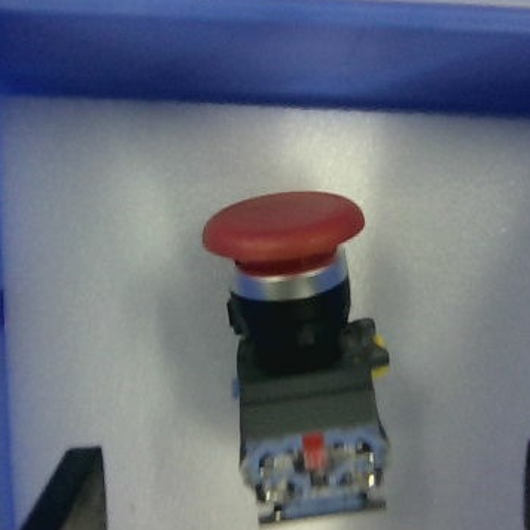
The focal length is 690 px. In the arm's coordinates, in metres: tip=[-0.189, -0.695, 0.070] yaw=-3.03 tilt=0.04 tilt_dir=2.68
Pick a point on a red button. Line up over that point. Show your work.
Red button: at (282, 232)
Spot straight below the gripper: (307, 438)
Offset right in the picture ≈ -0.006 m
Offset up in the picture ≈ 0.051 m
Picture right, in the arm's axes = (cos(yaw), sin(yaw)) = (cos(-3.03), sin(-3.03)) = (-0.994, -0.111)
Picture up, in the arm's axes = (-sin(yaw), cos(yaw)) = (0.111, -0.994)
Move = offset right * picture right + offset up * picture up = -0.006 * (-0.994, -0.111) + 0.051 * (0.111, -0.994) = (0.012, -0.050) m
New position = tip + move = (-0.189, -0.695) + (0.012, -0.050) = (-0.177, -0.745) m
Length of the move = sqrt(0.012^2 + (-0.050)^2) = 0.051 m
Lined up to begin with (within 0.02 m)? 0.051 >= 0.02, so no
